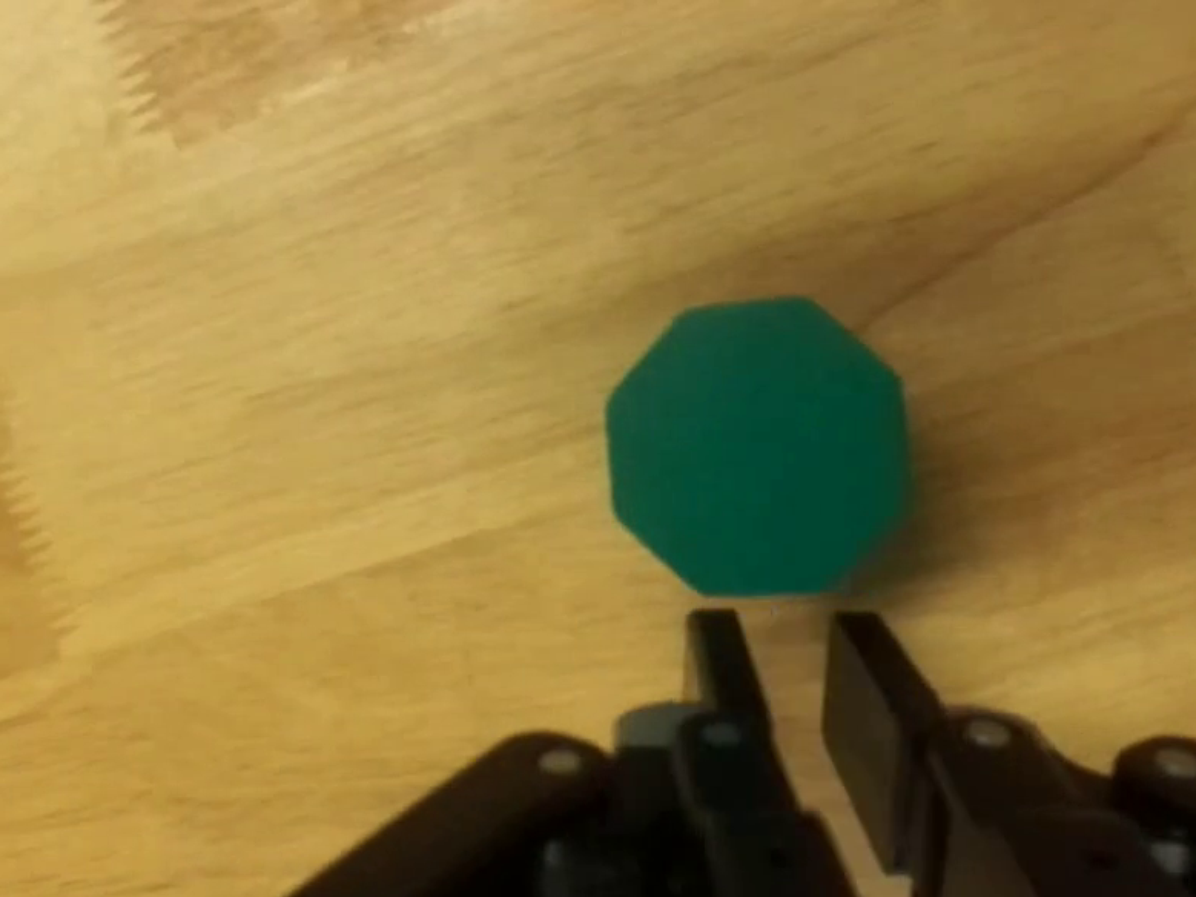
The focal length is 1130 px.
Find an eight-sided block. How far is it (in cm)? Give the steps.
Location: (759, 450)
Edge pixels: (608, 459), (908, 439)
Apparent size = sqrt((908 - 608)^2 + (459 - 439)^2) = 301 px
Physical size: about 3.8 cm
Distance from the camera = focal length * physical size / apparent size = 1130 * 3.8 / 301 = 14.3 cm
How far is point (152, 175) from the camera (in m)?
0.193
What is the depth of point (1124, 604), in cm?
17.1
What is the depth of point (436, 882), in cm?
10.0
